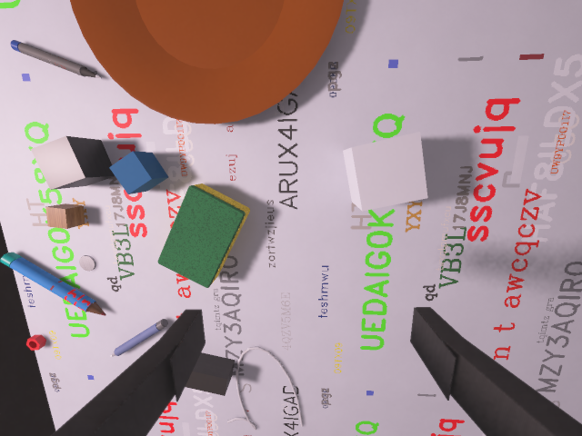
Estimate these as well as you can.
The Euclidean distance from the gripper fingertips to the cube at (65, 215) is 28 cm.
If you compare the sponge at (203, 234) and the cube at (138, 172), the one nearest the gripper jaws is the sponge.
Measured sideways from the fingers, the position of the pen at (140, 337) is 19 cm left.
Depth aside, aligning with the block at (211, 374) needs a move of 10 cm left and 16 cm down.
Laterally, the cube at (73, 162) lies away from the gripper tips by 20 cm left.
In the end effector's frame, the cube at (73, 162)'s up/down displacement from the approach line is 7 cm up.
